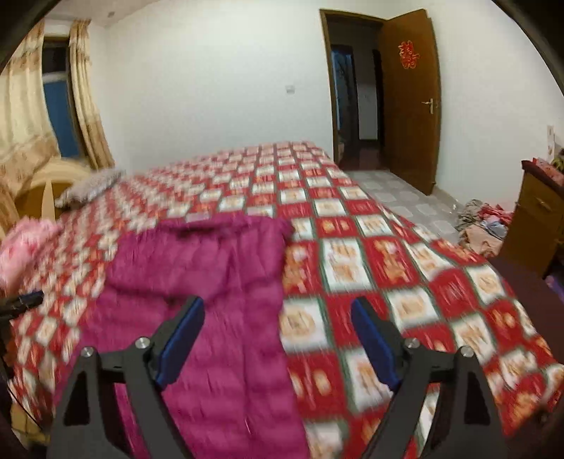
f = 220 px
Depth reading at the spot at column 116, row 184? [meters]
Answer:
Around 1.25 metres.
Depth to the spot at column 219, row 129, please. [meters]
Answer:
1.86 metres.
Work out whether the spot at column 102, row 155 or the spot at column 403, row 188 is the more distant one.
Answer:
The spot at column 403, row 188.
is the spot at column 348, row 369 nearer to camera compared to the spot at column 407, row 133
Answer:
yes
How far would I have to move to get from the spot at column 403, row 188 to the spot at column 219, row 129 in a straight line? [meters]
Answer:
It's about 1.98 metres.
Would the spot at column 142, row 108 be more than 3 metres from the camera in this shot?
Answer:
no
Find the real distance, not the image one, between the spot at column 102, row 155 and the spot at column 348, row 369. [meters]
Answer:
It's about 2.23 metres.
